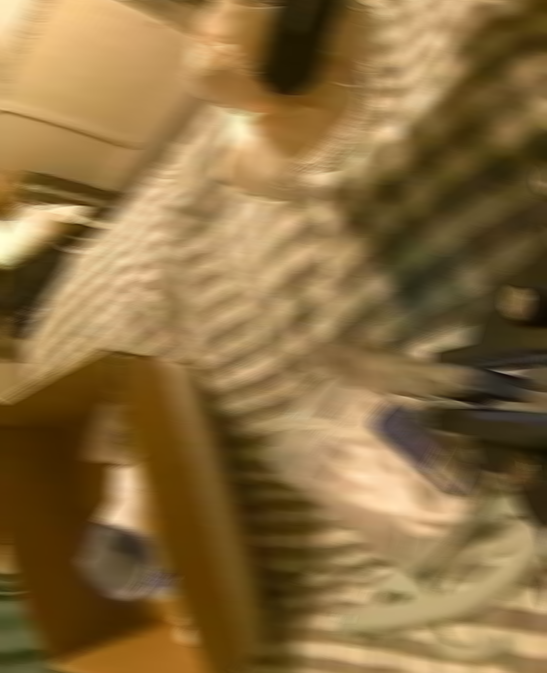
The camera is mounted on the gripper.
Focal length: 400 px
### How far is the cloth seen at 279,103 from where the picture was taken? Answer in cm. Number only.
11.1

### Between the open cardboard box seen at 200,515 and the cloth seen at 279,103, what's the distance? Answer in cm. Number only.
21.0

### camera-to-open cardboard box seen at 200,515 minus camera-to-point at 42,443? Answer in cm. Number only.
-9.8

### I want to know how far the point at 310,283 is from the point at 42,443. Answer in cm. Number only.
28.8

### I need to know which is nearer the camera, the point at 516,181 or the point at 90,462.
point at 516,181

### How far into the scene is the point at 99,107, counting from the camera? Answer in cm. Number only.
181.9

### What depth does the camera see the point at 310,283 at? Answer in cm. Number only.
18.8

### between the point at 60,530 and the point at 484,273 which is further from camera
point at 60,530

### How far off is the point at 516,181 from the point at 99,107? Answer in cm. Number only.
237.1

